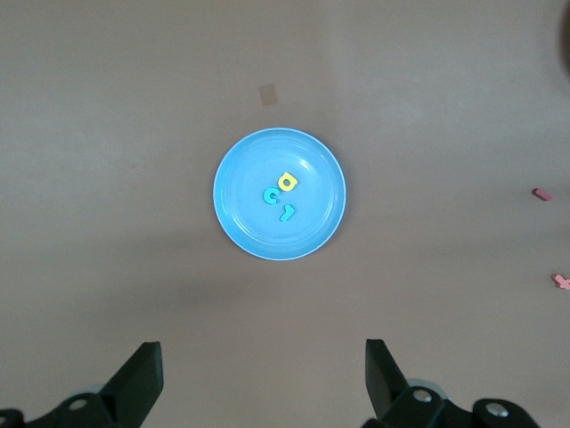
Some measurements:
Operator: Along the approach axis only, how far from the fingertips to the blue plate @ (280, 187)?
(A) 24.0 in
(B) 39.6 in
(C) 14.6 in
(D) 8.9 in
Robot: C
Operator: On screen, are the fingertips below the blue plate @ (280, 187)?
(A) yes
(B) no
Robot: A
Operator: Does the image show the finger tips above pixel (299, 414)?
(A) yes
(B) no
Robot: A
